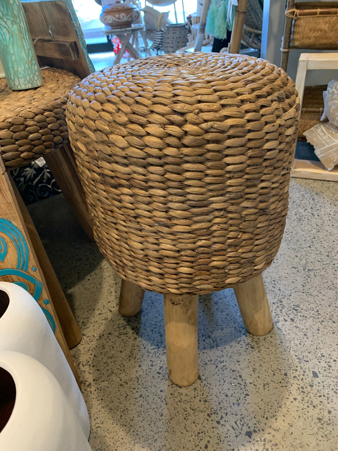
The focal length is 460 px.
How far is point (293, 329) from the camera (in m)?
0.870
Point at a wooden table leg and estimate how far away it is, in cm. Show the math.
Pixel: (50, 278)
Edges: (10, 177), (76, 343)
Size in the image = √((76 − 10)² + (343 − 177)²) = 179 px
Actual size ≈ 32.6 cm
Depth = focal length × actual size ÷ size in the image = 460 × 32.6 ÷ 179 = 83.8 cm
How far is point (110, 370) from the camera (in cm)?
83.1
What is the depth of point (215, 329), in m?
0.885
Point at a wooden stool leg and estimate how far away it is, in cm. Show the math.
Pixel: (70, 184)
Edges: (56, 149), (93, 241)
Size in the image = √((93 − 56)² + (241 − 149)²) = 99 px
Actual size ≈ 21.6 cm
Depth = focal length × actual size ÷ size in the image = 460 × 21.6 ÷ 99 = 100.4 cm
